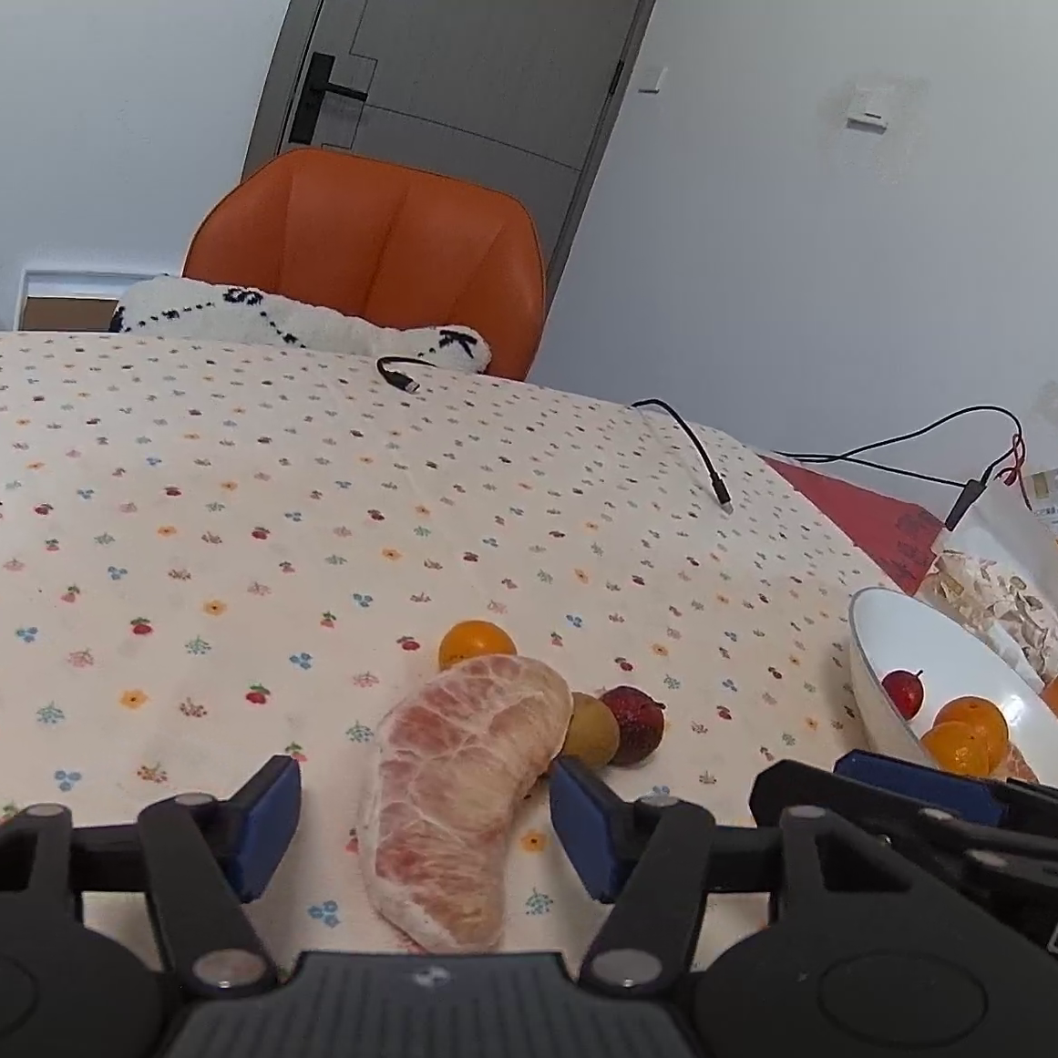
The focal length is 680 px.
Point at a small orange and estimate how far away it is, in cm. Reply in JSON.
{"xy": [469, 639], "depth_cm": 20.9}
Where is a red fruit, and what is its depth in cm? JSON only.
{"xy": [641, 717], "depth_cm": 20.5}
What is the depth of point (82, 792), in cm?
14.9
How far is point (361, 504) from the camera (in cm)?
29.8
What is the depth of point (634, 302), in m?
1.42
